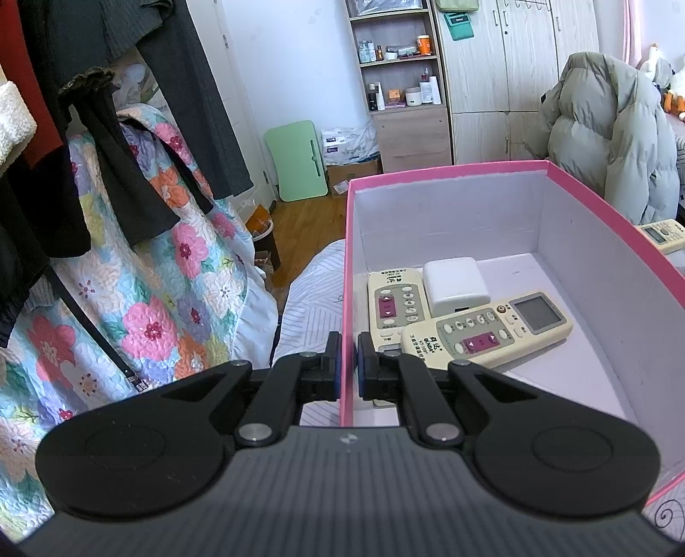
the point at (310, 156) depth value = 218 cm
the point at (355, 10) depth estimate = 136 cm
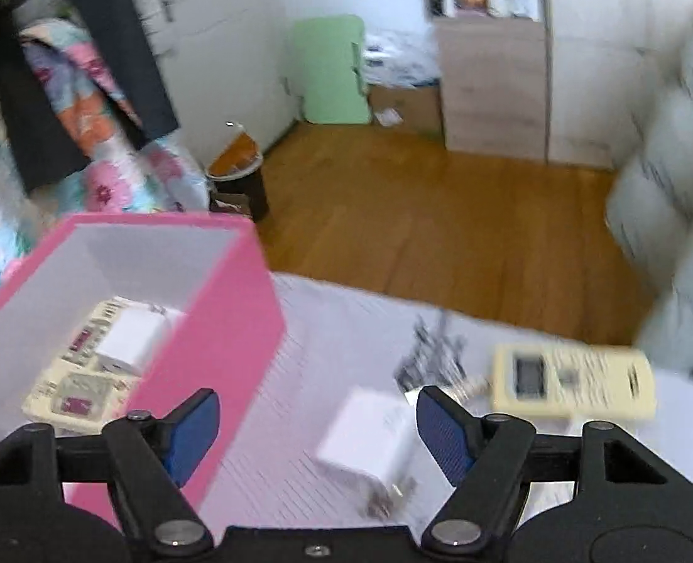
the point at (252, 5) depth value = 188 cm
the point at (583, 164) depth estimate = 172 cm
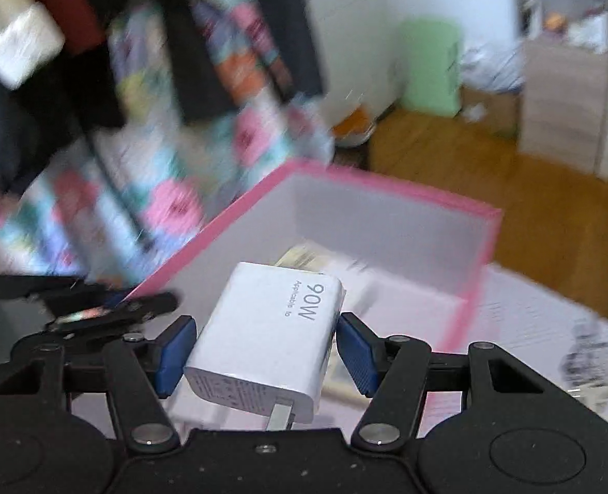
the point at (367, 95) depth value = 204 cm
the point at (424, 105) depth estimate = 221 cm
